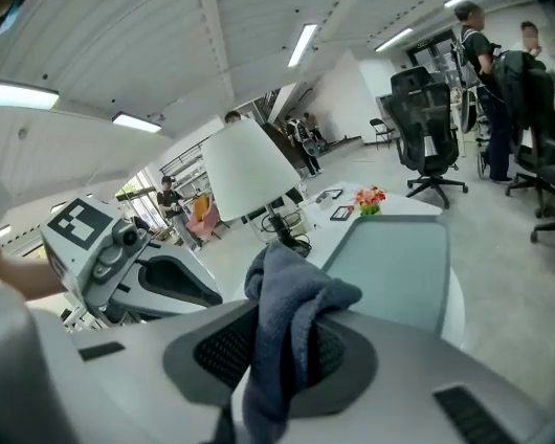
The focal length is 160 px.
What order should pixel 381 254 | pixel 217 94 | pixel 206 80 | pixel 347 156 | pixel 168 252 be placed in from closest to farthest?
pixel 168 252 → pixel 381 254 → pixel 206 80 → pixel 217 94 → pixel 347 156

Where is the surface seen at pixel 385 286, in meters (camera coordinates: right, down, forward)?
(0.192, 0.114, 0.239)

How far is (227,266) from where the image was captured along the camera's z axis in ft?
6.67

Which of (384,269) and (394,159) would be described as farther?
(394,159)

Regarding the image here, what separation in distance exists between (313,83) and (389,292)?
6.02 meters

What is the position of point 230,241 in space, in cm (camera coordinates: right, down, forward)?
(-81.5, 34.2, 268.6)

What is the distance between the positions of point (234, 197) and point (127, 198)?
242.81 inches

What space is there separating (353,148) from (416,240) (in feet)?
15.78

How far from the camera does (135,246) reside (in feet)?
0.44

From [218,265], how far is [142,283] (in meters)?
2.25

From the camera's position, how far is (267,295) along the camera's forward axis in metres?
0.09

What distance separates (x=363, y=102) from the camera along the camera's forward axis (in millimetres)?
3256

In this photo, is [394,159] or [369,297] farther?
[394,159]

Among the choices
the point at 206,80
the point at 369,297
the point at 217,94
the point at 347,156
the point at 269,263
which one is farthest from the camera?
the point at 347,156

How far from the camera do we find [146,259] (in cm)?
14.0

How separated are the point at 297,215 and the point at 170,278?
151.8cm

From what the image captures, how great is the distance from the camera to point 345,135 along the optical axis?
439.4cm

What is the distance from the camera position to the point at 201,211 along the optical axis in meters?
3.07

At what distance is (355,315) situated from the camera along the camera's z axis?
0.07 metres

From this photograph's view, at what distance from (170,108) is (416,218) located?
3.71 m

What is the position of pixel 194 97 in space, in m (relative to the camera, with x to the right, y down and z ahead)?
(-1.598, -2.423, 2.374)

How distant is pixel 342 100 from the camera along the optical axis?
3.69 meters

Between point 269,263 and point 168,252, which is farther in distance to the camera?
point 168,252
